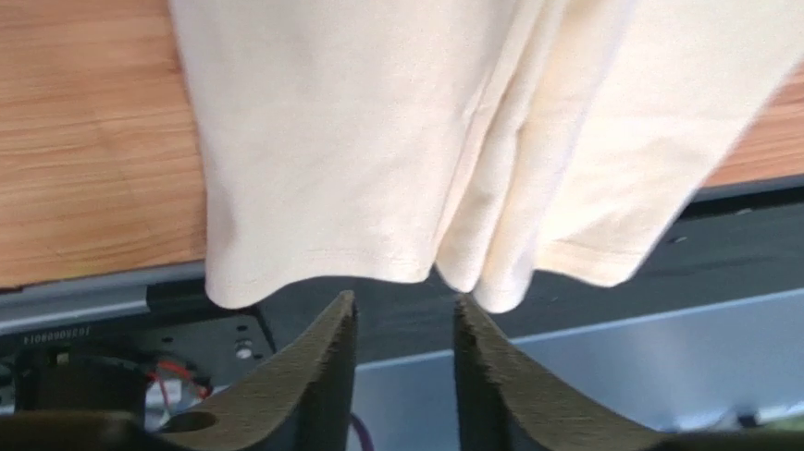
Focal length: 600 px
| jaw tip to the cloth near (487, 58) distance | 11 cm |
